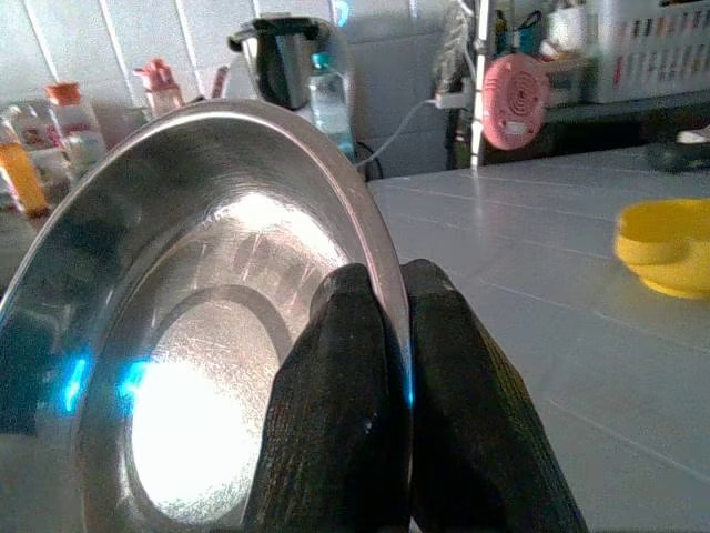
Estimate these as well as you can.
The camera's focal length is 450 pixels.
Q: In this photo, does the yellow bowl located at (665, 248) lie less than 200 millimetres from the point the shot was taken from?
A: no
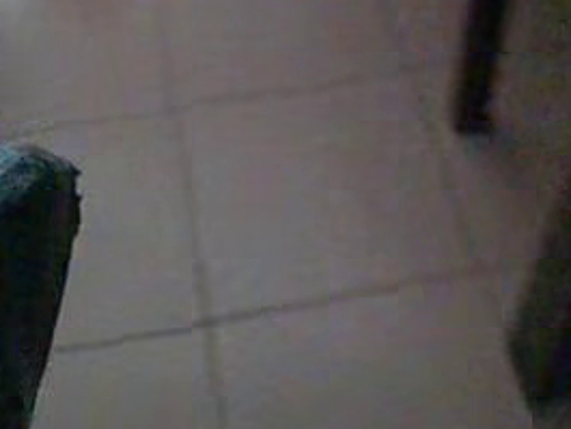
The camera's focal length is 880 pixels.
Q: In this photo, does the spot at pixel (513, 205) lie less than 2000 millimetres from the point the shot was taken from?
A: yes
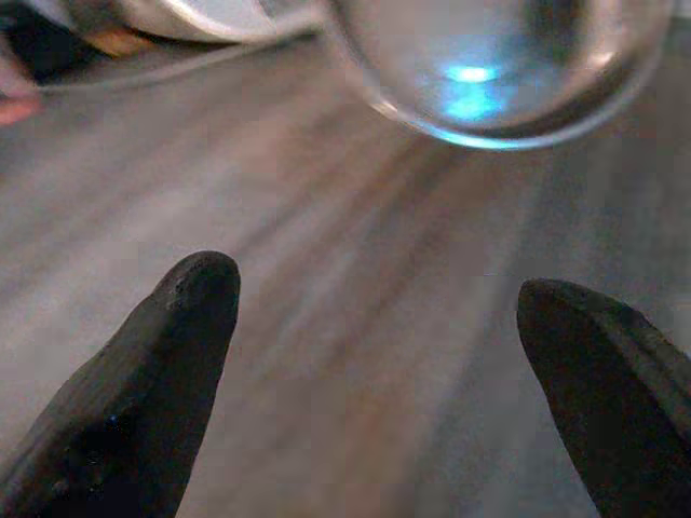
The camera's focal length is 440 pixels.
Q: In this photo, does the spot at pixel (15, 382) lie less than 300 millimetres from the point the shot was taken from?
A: yes
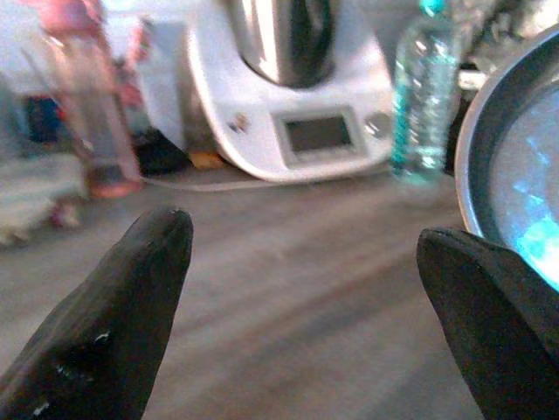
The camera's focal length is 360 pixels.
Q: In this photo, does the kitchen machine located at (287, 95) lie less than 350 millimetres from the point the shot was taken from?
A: no
